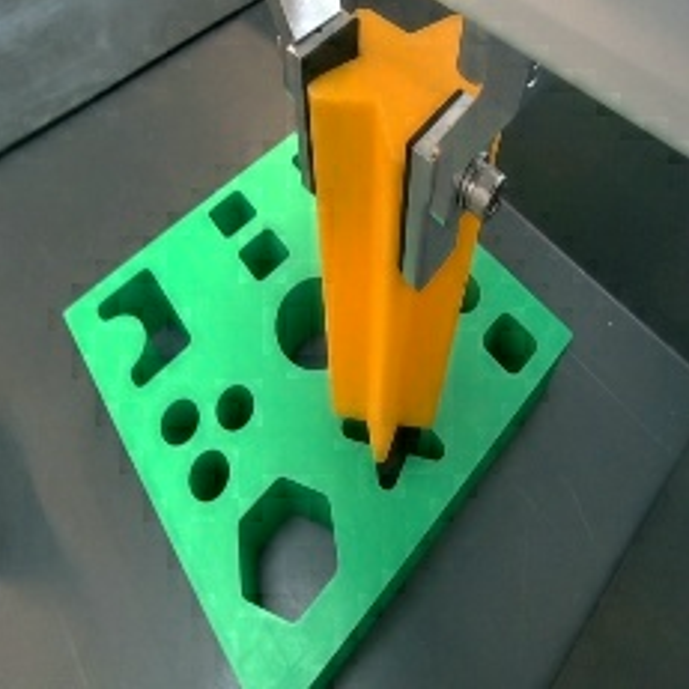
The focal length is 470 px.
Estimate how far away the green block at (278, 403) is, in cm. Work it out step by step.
Real size ≈ 23.9 cm
Edges: (111, 277), (439, 525)
Apparent size = √((439 − 111)² + (525 − 277)²) = 411 px
Distance from the camera = focal length × real size ÷ apparent size = 470 × 23.9 ÷ 411 = 27.3 cm
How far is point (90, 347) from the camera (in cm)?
28.8
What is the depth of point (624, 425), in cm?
30.9
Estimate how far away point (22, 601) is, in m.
0.272
